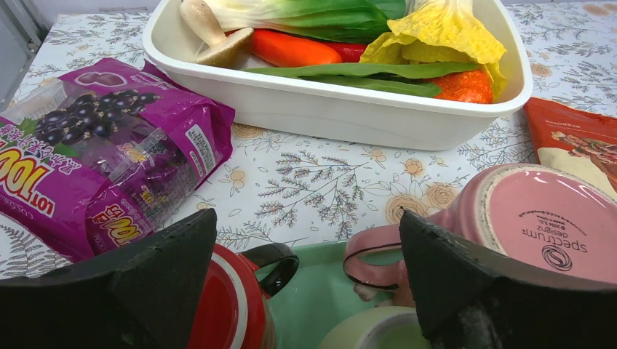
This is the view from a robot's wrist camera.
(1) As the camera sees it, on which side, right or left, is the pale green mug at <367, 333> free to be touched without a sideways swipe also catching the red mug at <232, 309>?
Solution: right
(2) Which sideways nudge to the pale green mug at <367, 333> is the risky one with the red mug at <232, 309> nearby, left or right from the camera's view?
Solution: left
